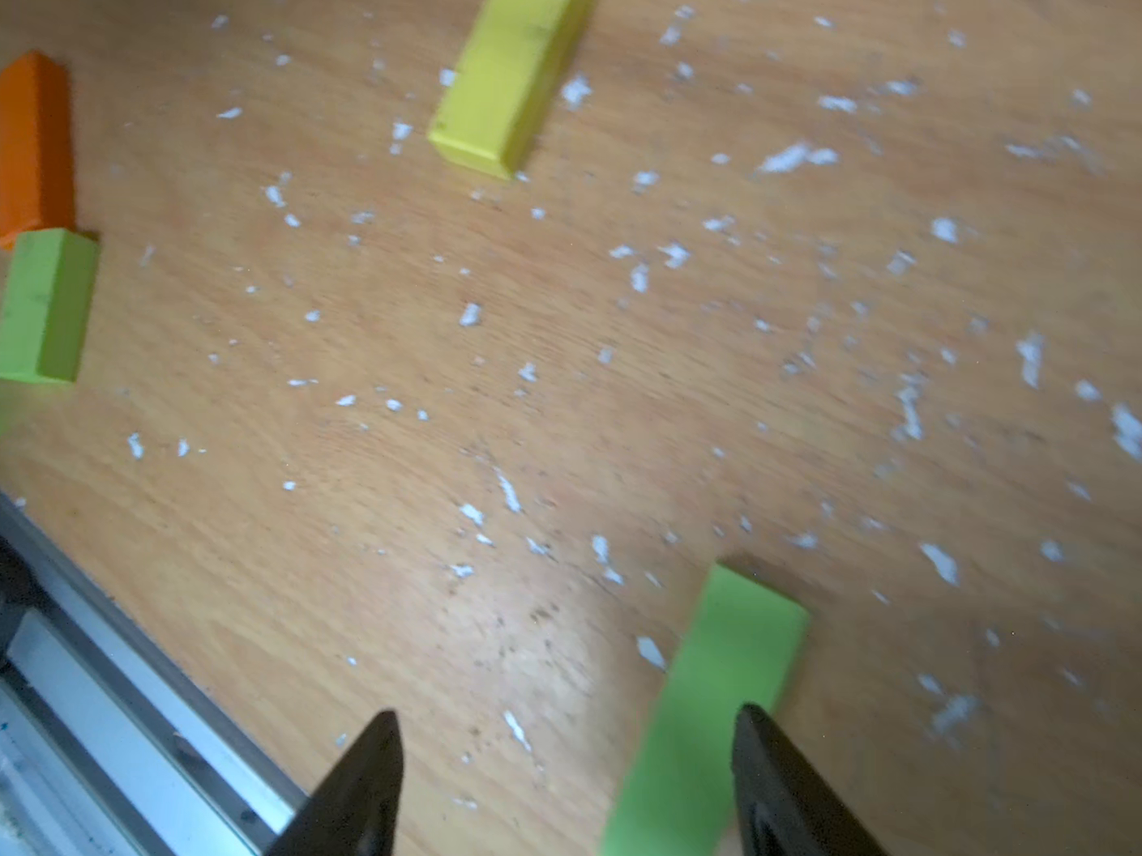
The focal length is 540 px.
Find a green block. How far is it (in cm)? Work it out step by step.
Location: (45, 308)
Edges: (31, 381), (60, 229)
Apparent size = √((60 − 31)² + (381 − 229)²) = 155 px
Real size ≈ 6.1 cm
Distance from the camera = focal length × real size ÷ apparent size = 540 × 6.1 ÷ 155 = 21.3 cm
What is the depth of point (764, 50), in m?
0.166
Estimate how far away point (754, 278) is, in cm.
15.7
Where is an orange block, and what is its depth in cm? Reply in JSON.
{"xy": [35, 174], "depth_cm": 24.1}
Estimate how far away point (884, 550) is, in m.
0.138
